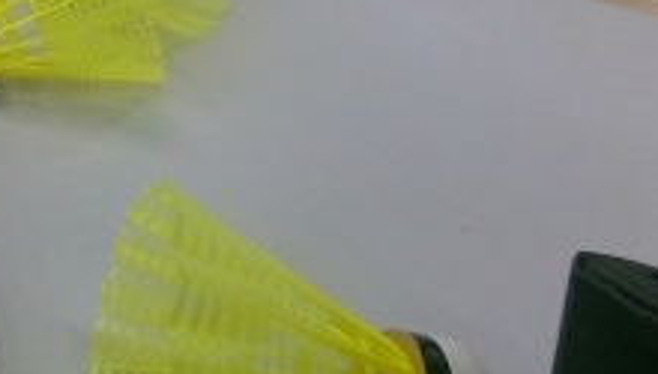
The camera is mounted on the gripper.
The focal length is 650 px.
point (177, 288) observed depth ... 8.7 centimeters
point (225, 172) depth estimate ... 20.3 centimeters
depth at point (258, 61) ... 26.0 centimeters
